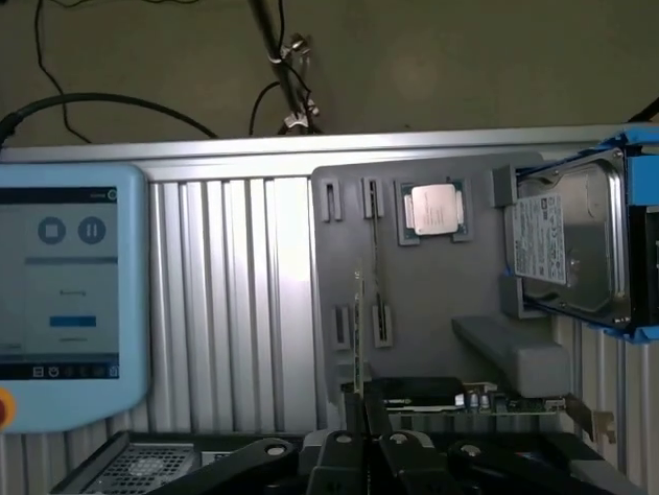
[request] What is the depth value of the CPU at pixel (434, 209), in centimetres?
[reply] Roughly 35.6 cm from the viewpoint.
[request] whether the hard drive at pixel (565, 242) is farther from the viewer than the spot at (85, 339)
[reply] No.
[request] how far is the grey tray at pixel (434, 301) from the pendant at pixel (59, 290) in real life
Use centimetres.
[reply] I get 32.7 cm.
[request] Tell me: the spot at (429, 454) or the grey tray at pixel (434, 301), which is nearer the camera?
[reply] Going with the spot at (429, 454).
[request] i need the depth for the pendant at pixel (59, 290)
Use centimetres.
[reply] Looks like 34.7 cm.
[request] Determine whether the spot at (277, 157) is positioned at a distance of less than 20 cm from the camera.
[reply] No.
